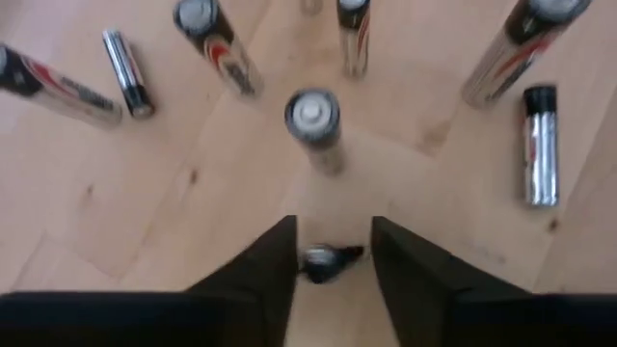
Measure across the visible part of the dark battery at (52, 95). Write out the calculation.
Actual span ≈ 1.3 cm
Endpoints: (47, 107), (63, 75)
Span in the image = √((63 − 47)² + (107 − 75)²) = 36 px
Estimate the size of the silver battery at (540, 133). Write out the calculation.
Actual span ≈ 4.2 cm
Endpoints: (539, 86), (542, 206)
Span in the image = √((542 − 539)² + (206 − 86)²) = 120 px
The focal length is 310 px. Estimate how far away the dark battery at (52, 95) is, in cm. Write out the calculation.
Distance = focal length × actual span / span in the image = 310 × 1.3 / 36 = 11.2 cm
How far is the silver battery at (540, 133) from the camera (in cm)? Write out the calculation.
Distance = focal length × actual span / span in the image = 310 × 4.2 / 120 = 10.8 cm
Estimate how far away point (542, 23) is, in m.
0.076
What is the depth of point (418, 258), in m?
0.074
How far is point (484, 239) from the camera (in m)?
0.110
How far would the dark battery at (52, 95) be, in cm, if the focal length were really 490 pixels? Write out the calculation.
Distance = focal length × actual span / span in the image = 490 × 1.3 / 36 = 17.7 cm
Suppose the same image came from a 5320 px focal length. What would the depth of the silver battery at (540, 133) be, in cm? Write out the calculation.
Distance = focal length × actual span / span in the image = 5320 × 4.2 / 120 = 186.2 cm
